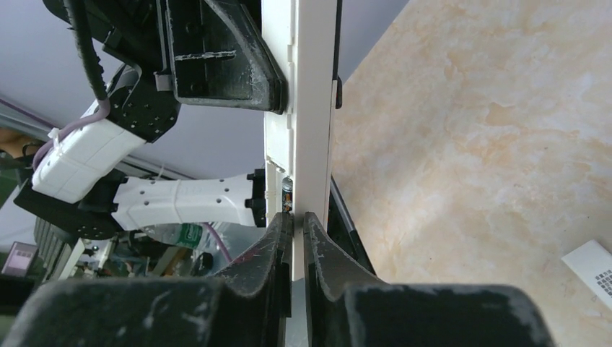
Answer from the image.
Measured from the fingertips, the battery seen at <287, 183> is 2 centimetres away.
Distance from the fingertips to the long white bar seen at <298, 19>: 8 centimetres.
